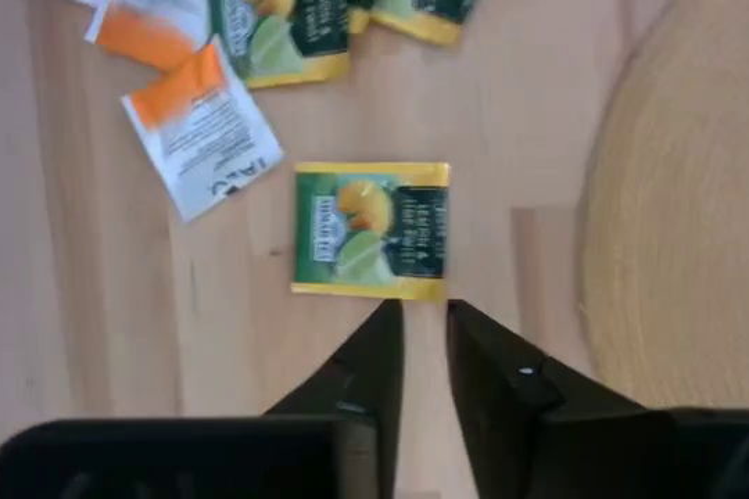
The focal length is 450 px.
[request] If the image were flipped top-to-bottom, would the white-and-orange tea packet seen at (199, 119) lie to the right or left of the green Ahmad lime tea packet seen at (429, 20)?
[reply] left
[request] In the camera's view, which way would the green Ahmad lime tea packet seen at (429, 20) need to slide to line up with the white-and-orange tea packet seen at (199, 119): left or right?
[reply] left
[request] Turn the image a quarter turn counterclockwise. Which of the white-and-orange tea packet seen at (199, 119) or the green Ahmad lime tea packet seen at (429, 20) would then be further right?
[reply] the white-and-orange tea packet
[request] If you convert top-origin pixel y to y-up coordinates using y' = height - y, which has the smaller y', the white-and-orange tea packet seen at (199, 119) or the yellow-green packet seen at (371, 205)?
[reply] the yellow-green packet
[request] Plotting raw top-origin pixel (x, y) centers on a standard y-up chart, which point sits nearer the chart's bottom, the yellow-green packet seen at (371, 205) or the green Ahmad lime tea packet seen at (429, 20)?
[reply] the green Ahmad lime tea packet
